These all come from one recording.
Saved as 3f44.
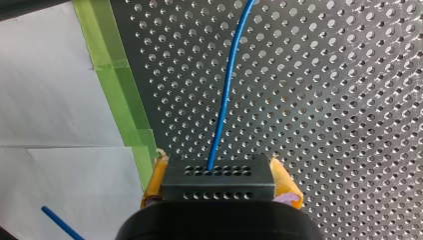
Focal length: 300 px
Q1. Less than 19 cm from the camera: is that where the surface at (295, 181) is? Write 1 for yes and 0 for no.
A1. 0

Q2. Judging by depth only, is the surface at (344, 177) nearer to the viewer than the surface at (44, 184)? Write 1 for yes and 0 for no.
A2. 1

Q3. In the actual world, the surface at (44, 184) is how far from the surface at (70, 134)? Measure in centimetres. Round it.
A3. 13 cm.

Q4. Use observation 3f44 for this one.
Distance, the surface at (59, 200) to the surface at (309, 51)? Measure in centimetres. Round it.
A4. 49 cm.

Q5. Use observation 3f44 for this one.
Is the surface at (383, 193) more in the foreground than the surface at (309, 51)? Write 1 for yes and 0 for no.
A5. 0

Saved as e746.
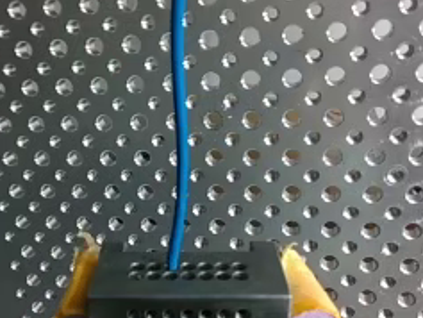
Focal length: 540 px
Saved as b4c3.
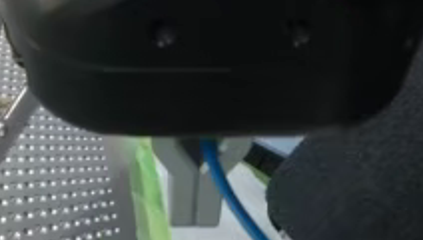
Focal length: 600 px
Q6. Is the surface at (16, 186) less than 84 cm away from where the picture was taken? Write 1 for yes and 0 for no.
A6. 1

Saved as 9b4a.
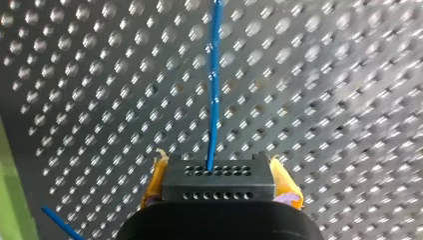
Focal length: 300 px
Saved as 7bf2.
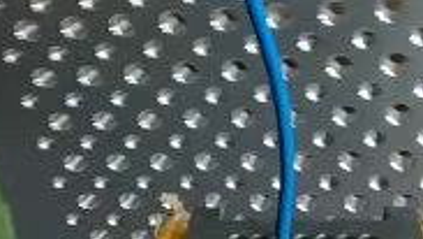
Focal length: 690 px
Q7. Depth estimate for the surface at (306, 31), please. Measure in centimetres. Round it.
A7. 25 cm.

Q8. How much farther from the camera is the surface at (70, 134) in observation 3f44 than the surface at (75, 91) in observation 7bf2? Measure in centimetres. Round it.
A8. 18 cm.

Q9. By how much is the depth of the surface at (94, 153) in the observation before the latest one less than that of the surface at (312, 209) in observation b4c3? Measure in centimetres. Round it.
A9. 63 cm.

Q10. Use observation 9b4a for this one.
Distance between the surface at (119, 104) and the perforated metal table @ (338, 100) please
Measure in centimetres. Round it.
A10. 17 cm.

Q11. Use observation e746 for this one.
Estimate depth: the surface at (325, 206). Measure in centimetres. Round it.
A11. 28 cm.

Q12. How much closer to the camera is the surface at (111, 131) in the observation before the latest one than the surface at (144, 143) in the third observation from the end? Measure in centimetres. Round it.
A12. 45 cm.

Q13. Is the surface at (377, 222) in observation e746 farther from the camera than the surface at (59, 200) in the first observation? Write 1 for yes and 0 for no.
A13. 0

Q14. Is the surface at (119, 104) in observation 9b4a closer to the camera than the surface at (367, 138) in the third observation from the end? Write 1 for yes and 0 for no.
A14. 1

